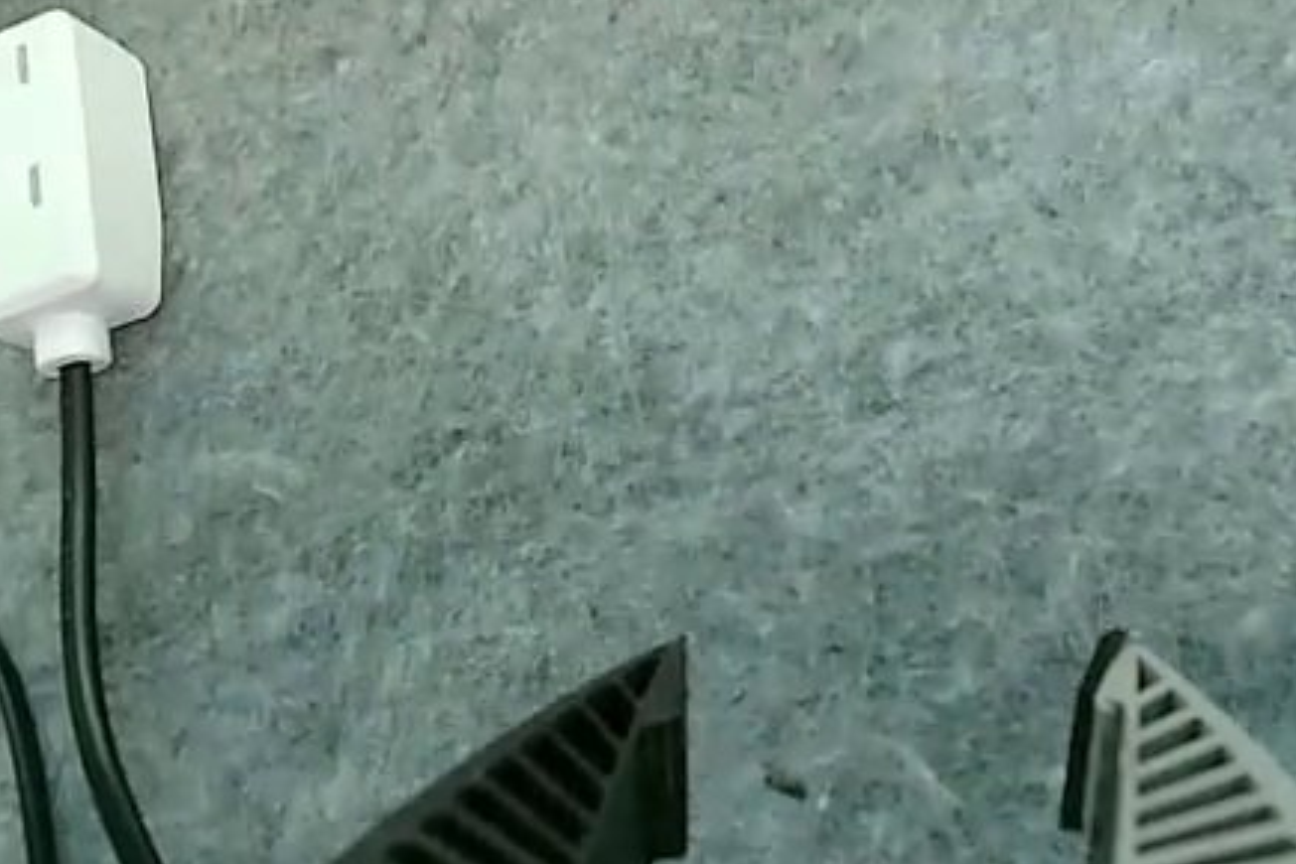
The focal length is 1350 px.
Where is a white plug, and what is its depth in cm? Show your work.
Pixel: (49, 218)
Edge pixels: (26, 25), (68, 362)
Apparent span = sqrt((68 - 26)^2 + (362 - 25)^2) = 340 px
Real span: about 5.4 cm
Distance from the camera = focal length * real span / apparent span = 1350 * 5.4 / 340 = 21.4 cm
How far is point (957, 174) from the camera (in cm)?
18.9
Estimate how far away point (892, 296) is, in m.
0.19
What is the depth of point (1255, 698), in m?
0.16
